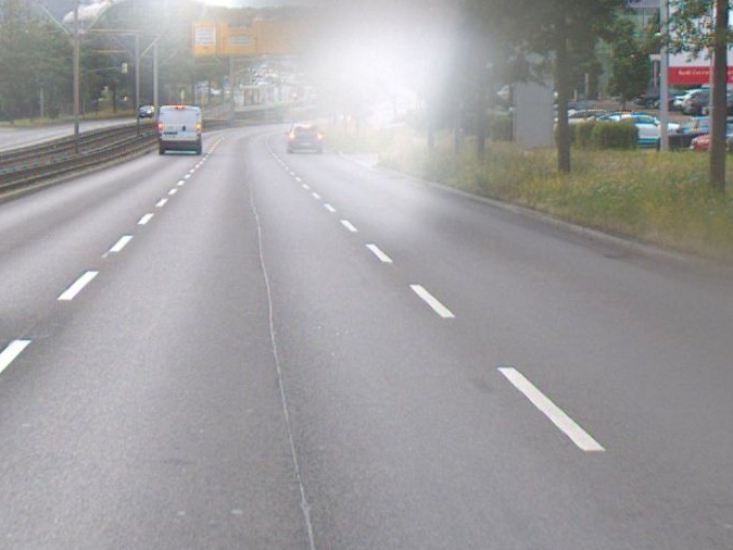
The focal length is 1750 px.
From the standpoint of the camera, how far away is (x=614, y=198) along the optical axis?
89.6ft

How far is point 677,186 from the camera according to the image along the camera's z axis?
1040 inches

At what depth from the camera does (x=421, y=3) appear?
160 feet

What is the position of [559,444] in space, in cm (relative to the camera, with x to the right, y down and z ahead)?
(94, 79, 875)

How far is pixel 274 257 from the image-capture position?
2075 cm

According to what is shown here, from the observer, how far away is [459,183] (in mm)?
42292

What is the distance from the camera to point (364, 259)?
67.1ft

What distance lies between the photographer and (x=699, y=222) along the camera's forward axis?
2204 centimetres

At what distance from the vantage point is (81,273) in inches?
720

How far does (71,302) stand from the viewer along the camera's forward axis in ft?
49.8
